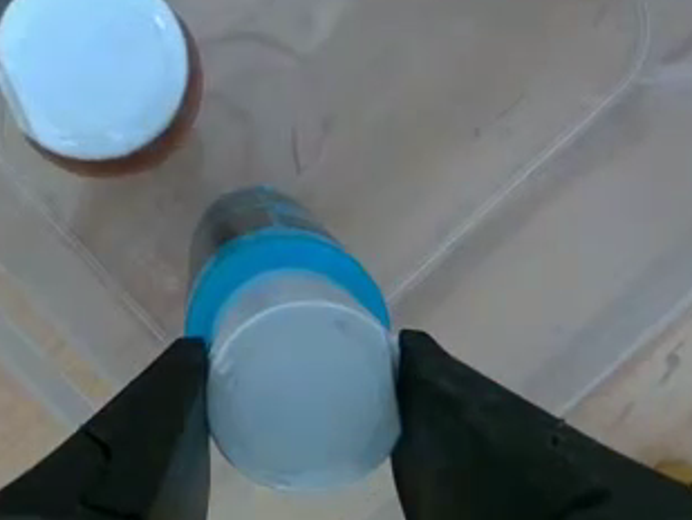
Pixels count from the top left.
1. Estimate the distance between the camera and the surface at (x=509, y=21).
Looks like 219 millimetres.
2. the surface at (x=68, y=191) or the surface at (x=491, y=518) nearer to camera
The surface at (x=491, y=518) sits closer.
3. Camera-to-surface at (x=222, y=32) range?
Looks like 196 millimetres.
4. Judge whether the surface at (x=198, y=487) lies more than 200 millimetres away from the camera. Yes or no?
No.
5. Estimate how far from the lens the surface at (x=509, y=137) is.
It's about 225 millimetres away.
